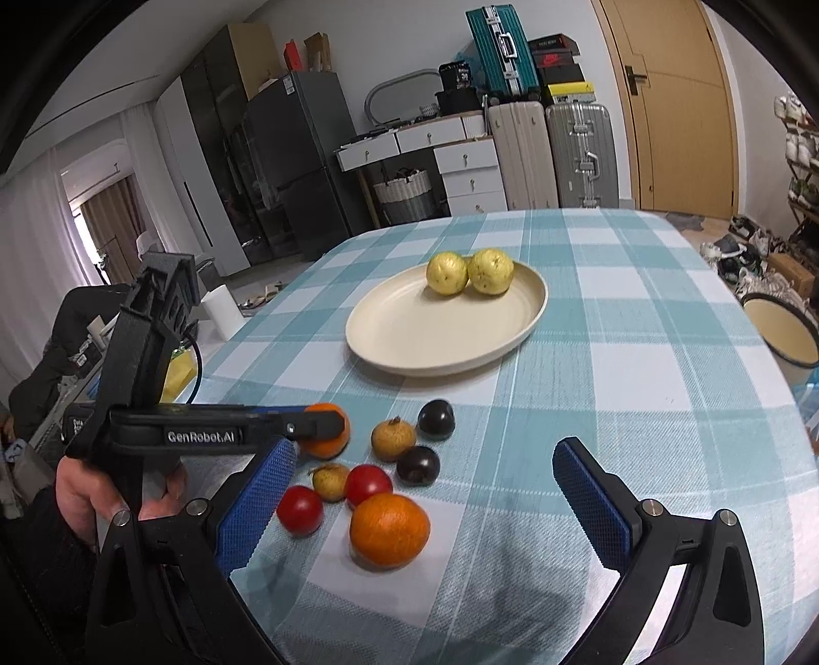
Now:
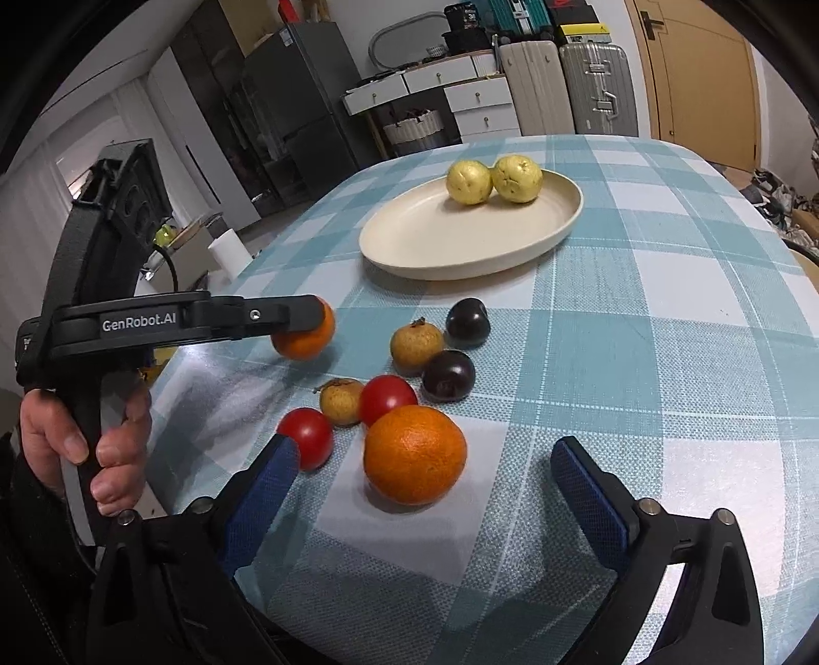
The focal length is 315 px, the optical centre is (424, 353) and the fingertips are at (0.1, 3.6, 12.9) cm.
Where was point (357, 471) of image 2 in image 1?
[343, 538]
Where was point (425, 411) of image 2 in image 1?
[398, 499]
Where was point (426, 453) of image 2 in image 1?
[397, 530]
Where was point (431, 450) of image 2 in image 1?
[400, 529]
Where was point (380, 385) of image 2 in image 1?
[362, 474]
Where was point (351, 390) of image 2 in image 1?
[339, 474]
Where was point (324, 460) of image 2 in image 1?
[316, 527]
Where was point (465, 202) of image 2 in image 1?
[442, 292]
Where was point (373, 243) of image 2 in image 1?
[357, 335]
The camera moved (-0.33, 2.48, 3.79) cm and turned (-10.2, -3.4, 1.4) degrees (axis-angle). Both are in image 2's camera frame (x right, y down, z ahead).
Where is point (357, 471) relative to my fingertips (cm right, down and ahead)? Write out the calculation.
Match in image 1: (343, 538)
Lens distortion: too large to triangulate
Estimated depth ≈ 15.2 cm
Right of the camera ≈ -3.4 cm
Down from the camera ≈ 6.1 cm
Offset = (right, down, depth) - fingertips = (-3.4, 6.1, 15.2) - (0.1, 3.6, 12.9) = (-3.5, 2.5, 2.3) cm
Between the fingers? no
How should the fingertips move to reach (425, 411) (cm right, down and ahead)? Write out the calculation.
Match in image 1: (398, 499)
Lens distortion: too large to triangulate
Estimated depth ≈ 12.4 cm
Right of the camera = (x - centre x) · depth / focal length = (425 - 424) · 12.4 / 315 = 0.0 cm
Down from the camera = (y - centre y) · depth / focal length = (411 - 353) · 12.4 / 315 = 2.3 cm
Offset = (right, down, depth) - fingertips = (0.0, 2.3, 12.4) - (0.1, 3.6, 12.9) = (-0.1, -1.3, -0.5) cm
Between the fingers? maybe
